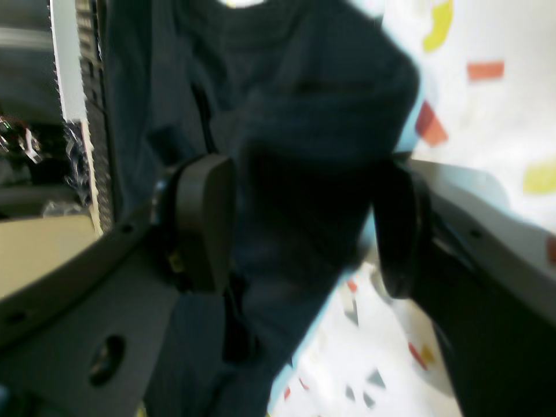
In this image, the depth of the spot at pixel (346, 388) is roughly 13.6 cm.
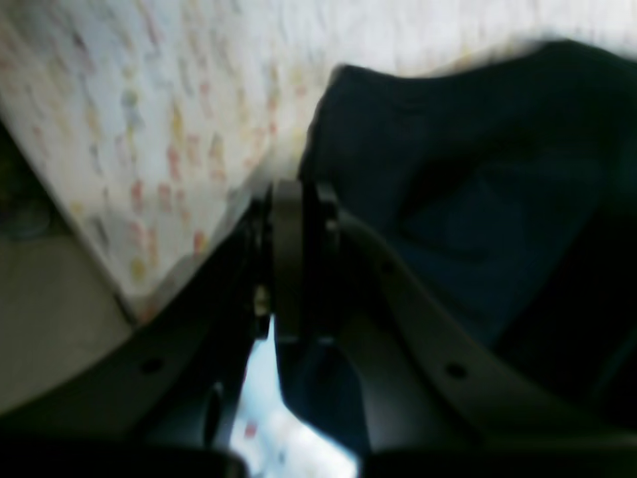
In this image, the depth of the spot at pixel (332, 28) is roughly 28.0 cm.
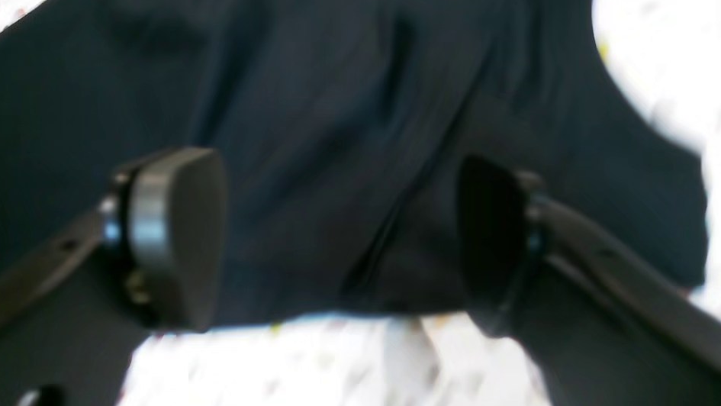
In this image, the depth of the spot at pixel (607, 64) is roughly 23.4 cm.
